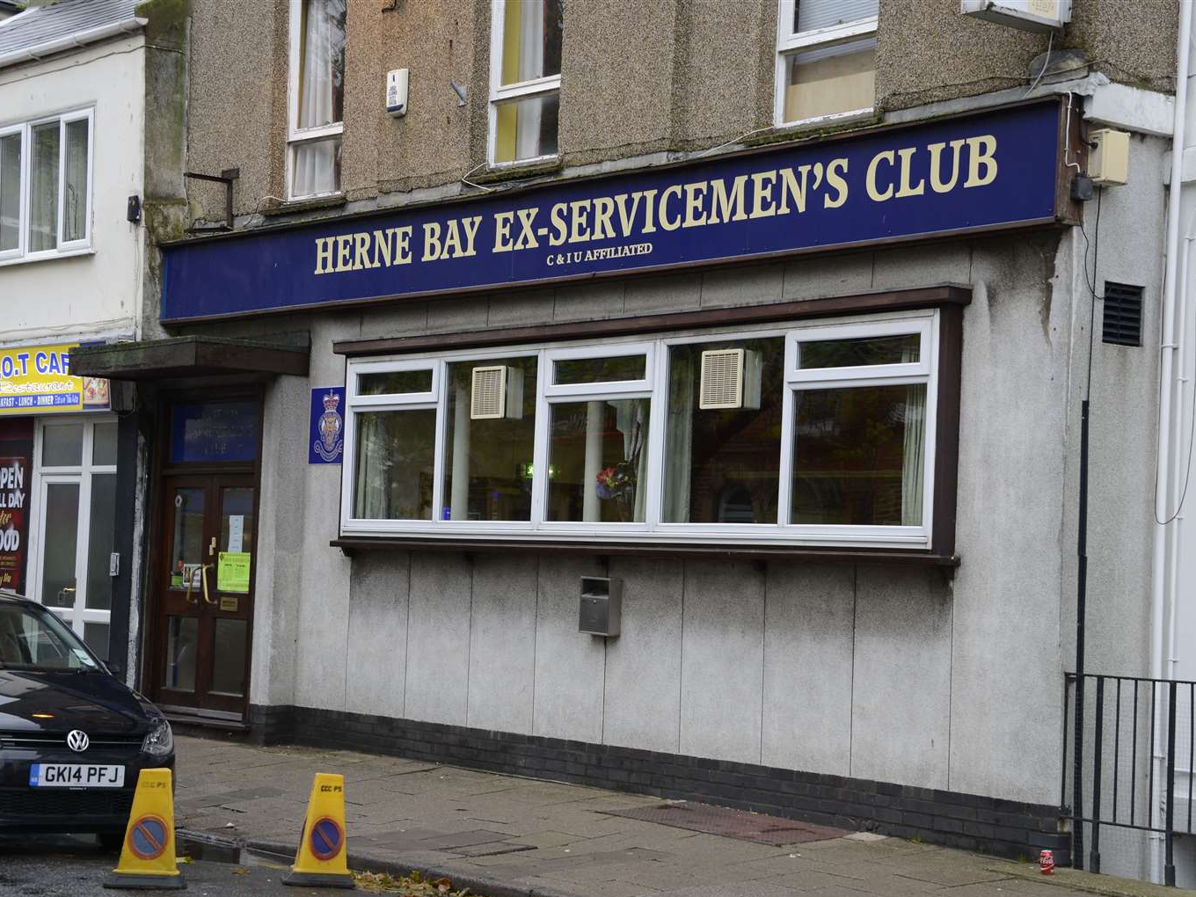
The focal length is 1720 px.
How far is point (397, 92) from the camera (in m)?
14.312
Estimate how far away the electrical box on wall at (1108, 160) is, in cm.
977.3
